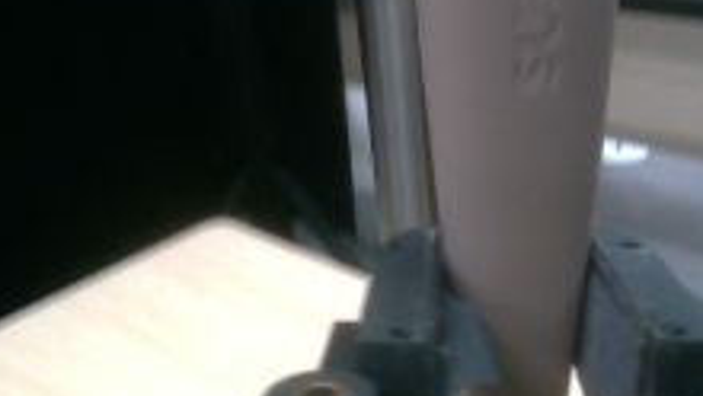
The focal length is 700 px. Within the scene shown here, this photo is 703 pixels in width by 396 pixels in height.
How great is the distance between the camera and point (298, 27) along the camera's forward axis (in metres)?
1.74

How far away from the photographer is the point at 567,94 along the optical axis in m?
0.08

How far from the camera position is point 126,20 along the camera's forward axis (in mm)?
1526

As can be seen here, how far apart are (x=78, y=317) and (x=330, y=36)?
47.32 inches

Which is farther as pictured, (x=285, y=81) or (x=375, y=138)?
(x=285, y=81)

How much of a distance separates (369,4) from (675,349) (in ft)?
0.30

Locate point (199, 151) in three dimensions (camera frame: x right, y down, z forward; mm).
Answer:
(-357, -109, 1741)

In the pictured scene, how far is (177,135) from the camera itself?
1.68 meters

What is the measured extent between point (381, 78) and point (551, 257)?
0.215 feet

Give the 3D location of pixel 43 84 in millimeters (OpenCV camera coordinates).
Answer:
(-580, -213, 1423)

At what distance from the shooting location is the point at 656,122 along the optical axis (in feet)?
5.85

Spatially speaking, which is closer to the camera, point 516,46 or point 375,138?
point 516,46

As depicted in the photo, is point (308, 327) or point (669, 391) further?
point (308, 327)

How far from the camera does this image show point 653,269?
0.277 ft

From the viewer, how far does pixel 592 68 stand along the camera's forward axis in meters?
0.08

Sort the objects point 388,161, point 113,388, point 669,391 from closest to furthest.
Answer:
point 669,391 < point 388,161 < point 113,388

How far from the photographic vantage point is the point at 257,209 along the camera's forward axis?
1905mm

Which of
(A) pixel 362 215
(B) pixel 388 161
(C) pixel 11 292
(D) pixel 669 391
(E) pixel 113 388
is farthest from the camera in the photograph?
(A) pixel 362 215

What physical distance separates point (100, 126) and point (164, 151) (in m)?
0.17

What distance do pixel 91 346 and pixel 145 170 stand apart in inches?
41.30

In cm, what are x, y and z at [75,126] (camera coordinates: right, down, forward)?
(-54.7, -14.1, 148.7)

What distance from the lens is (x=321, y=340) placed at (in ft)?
1.94

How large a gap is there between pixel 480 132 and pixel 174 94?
1.64 meters
